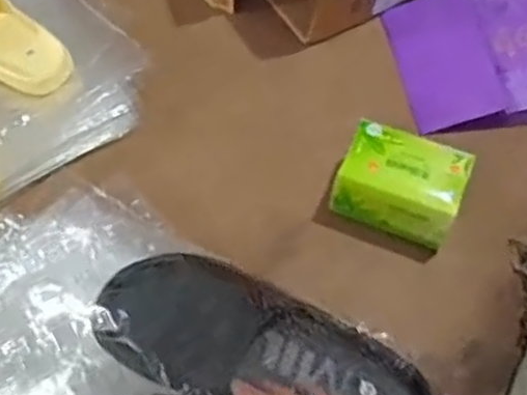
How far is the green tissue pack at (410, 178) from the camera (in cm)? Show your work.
Edge pixels: (339, 165), (459, 210)
Actual span ≈ 14.4 cm
Span in the image = √((459 − 339)² + (210 − 165)²) = 128 px
Focal length ≈ 740 px
Depth = focal length × actual span ÷ span in the image = 740 × 14.4 ÷ 128 = 83.2 cm
